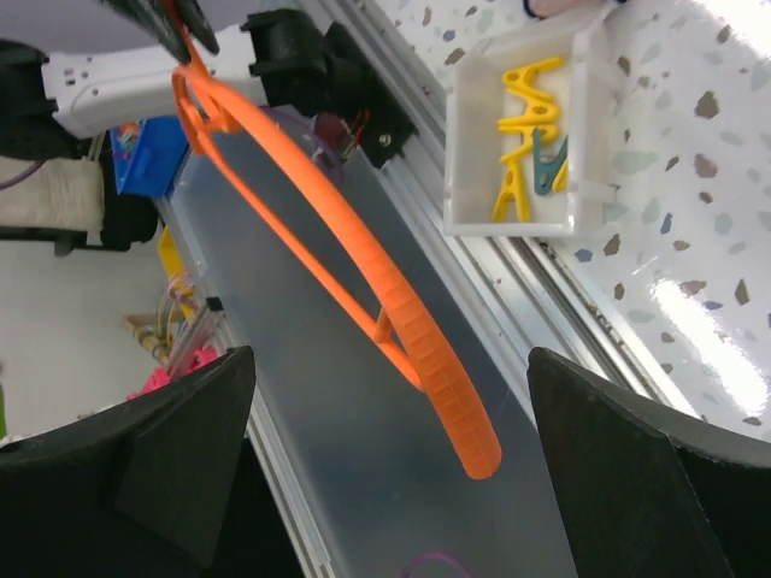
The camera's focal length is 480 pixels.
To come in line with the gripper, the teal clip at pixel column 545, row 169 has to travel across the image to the left.
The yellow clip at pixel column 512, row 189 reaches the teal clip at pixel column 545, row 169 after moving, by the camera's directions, 23 mm right, 13 mm up and 24 mm back.
